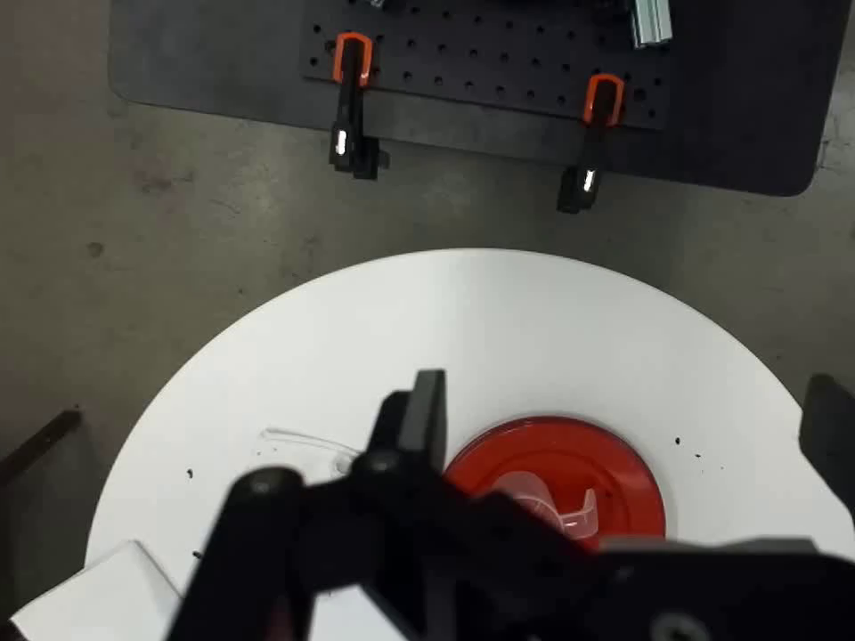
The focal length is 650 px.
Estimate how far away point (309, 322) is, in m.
0.708
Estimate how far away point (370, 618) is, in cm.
77.5
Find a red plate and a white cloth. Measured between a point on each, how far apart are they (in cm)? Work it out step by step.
Red plate: pixel (559, 448), depth ≈ 70.1 cm
White cloth: pixel (112, 604), depth ≈ 76.3 cm
Difference across the image ≈ 55.1 cm
Depth difference = 76.3 - 70.1 = 6.2 cm
Straight-line distance = √(difference across the image² + depth difference²) = √(55.1² + 6.2²) = 55.4 cm
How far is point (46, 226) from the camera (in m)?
1.444
